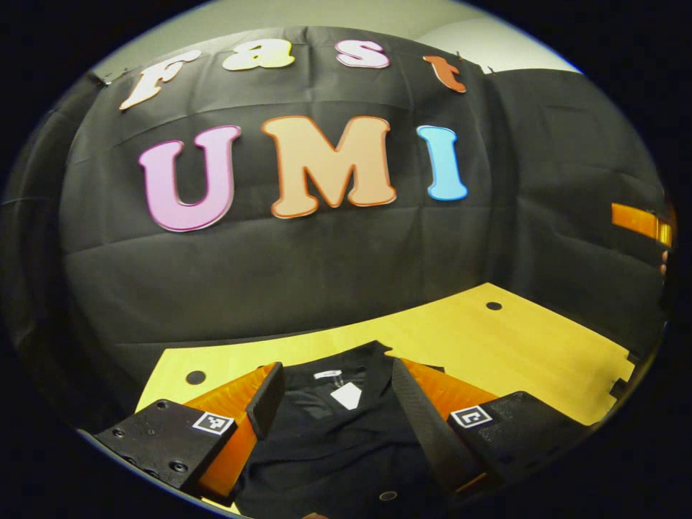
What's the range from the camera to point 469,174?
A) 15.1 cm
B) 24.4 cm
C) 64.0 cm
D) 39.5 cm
C
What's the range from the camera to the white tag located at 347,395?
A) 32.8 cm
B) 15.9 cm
A
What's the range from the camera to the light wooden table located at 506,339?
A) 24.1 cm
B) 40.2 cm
B
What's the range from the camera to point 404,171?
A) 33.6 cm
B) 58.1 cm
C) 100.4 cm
B
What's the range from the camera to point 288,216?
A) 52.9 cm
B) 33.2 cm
A
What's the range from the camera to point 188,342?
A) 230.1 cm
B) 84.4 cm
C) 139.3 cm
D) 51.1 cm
D
